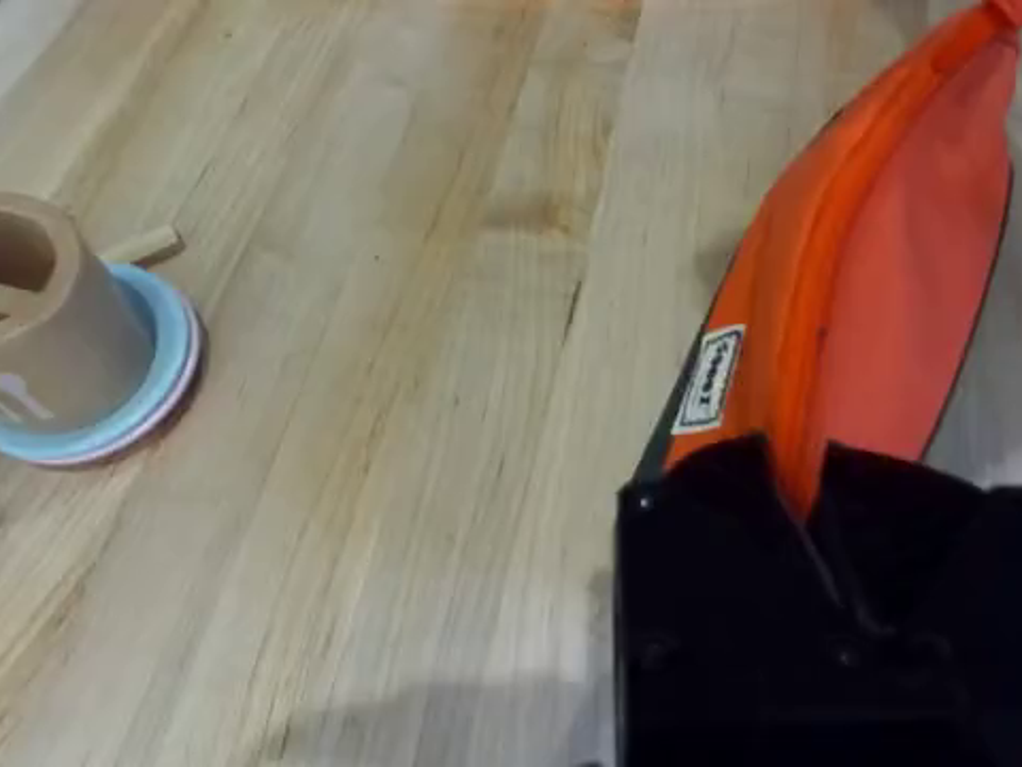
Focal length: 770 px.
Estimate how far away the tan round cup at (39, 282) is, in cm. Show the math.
Actual size ≈ 7.5 cm
Edge pixels: (39, 201), (39, 431)
Size in pixels = 431 - 201 = 230 px
Distance = focal length · actual size / size in pixels = 770 · 7.5 / 230 = 25.1 cm
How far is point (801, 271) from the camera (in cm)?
20.1
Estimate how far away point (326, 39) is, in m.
0.37
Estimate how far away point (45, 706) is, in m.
0.24
